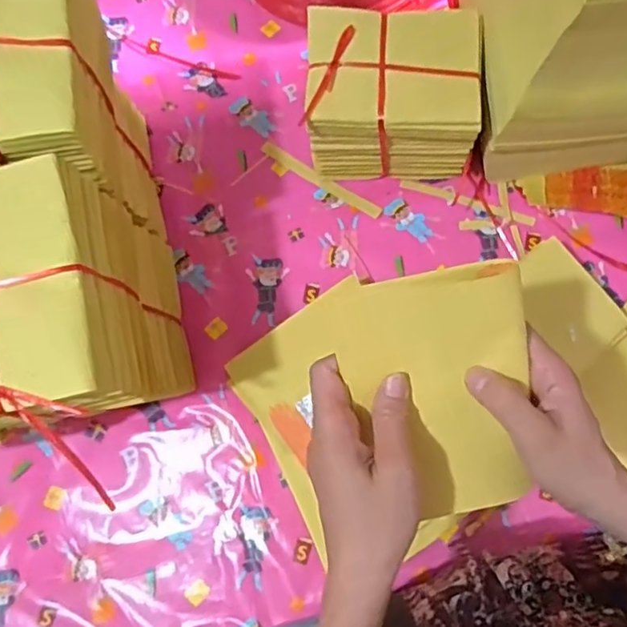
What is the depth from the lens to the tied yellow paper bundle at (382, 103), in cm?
62.7
